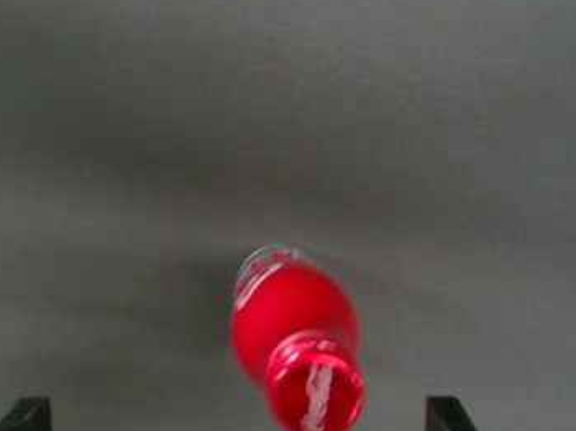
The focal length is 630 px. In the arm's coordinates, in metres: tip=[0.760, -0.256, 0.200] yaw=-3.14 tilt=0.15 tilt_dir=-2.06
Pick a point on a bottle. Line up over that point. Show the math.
Bottle: pixel (296, 341)
Where the gripper would land: (231, 330)
Gap right in the picture ≈ 0.019 m
Gap up in the picture ≈ 0.007 m
Picture right, in the arm's axes = (cos(yaw), sin(yaw)) = (cos(-3.14), sin(-3.14)) = (-1.000, -0.002)
Picture up, in the arm's axes = (-sin(yaw), cos(yaw)) = (0.002, -1.000)
Move = gap right × picture right + gap up × picture up = 0.019 × (-1.000, -0.002) + 0.007 × (0.002, -1.000) = (-0.019, -0.007) m
Goal = tip + move = (0.760, -0.256) + (-0.019, -0.007) = (0.741, -0.263) m
Length of the move = √((-0.019)² + (-0.007)²) = 0.02025 m
Lined up before moving (within 0.02 m)? 0.02025 ≥ 0.02, so no
